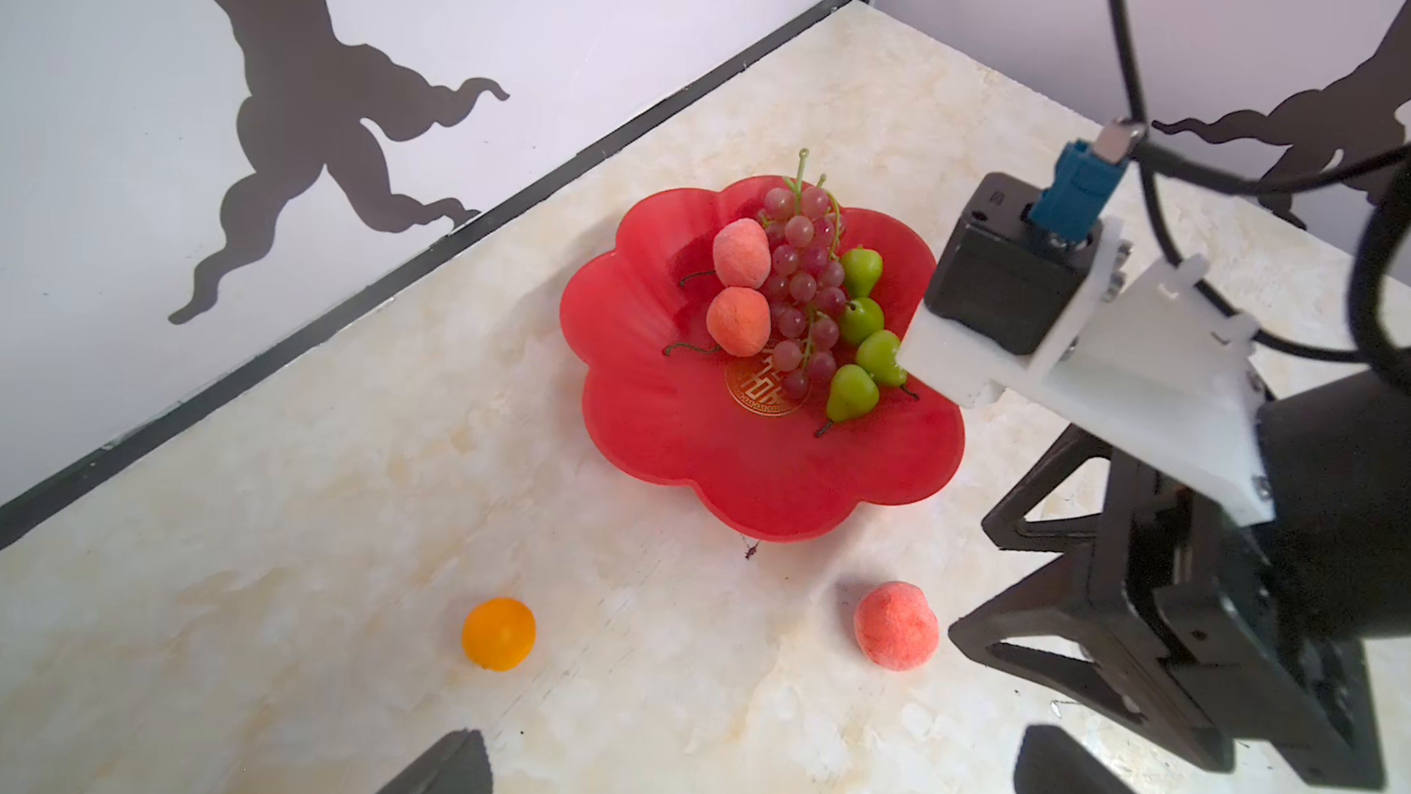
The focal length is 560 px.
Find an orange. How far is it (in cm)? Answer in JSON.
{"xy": [498, 633], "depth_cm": 26.1}
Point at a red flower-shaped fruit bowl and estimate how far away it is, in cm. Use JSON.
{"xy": [692, 421], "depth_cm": 35.6}
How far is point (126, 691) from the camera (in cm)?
25.9
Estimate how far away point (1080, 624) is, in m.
0.14
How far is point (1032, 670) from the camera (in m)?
0.19
